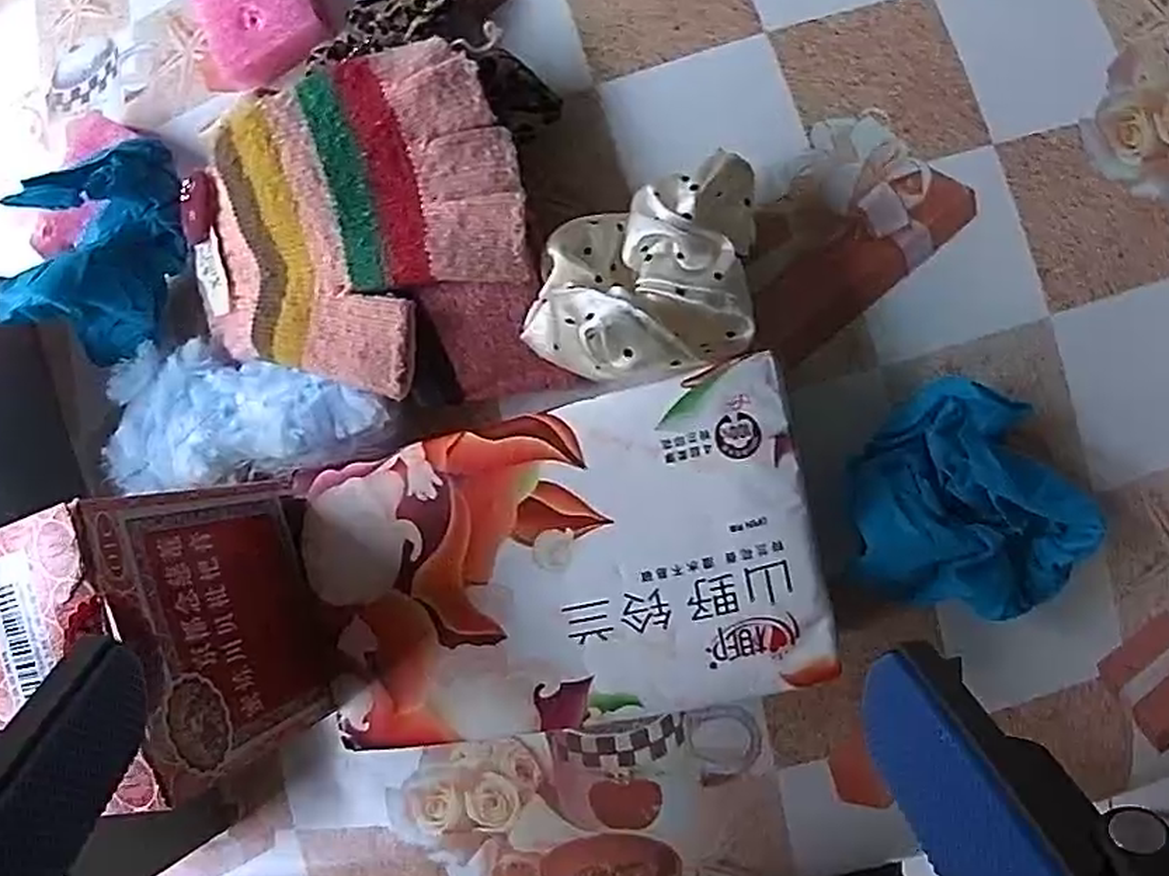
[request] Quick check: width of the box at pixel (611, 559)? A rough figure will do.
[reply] Approx. 90 mm.
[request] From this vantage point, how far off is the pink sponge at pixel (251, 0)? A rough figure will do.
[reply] Approx. 320 mm.
